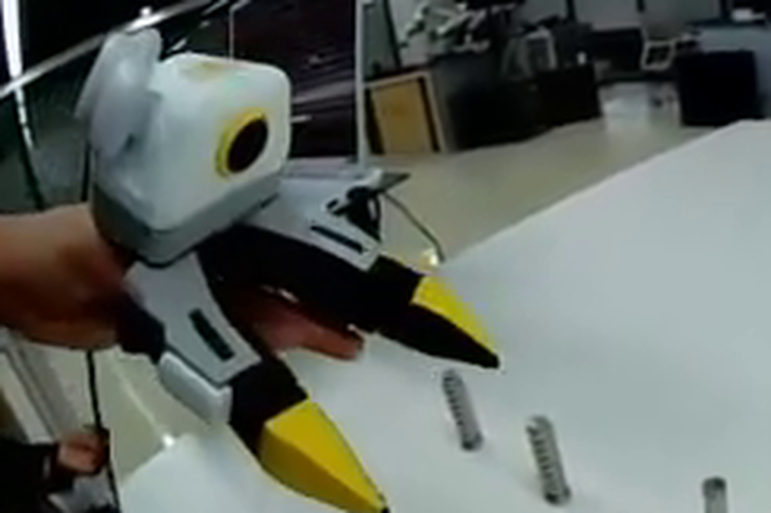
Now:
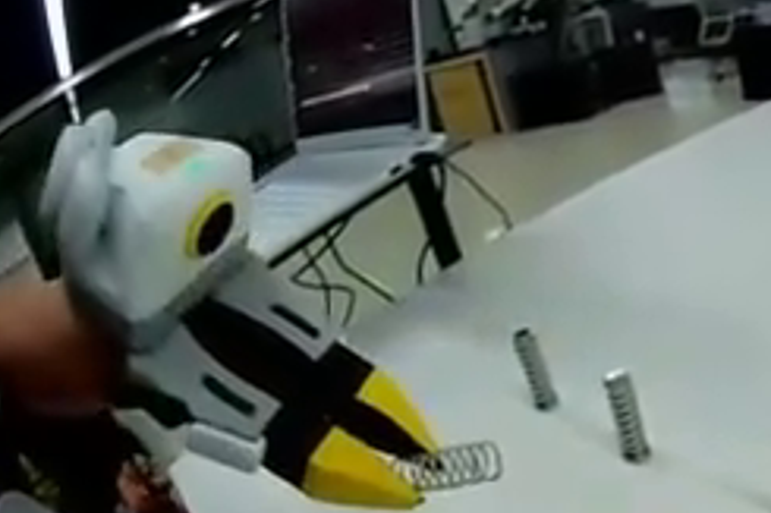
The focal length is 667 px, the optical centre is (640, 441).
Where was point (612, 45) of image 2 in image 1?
[554, 67]
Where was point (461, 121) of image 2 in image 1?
[399, 139]
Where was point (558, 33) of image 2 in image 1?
[501, 53]
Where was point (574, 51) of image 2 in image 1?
[516, 72]
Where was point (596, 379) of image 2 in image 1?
[519, 421]
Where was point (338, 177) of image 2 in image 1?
hidden
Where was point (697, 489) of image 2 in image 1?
out of view
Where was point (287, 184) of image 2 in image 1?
hidden
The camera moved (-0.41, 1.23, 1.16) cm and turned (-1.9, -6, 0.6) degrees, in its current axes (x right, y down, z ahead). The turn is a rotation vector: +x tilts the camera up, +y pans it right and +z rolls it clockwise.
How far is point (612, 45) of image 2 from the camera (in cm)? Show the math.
Same point in image 1: (554, 67)
Lens distortion: too large to triangulate
Depth by eye: about 465.0 cm
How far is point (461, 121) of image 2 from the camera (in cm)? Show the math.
Same point in image 1: (399, 139)
Lens distortion: too large to triangulate
Depth by eye: about 480.8 cm
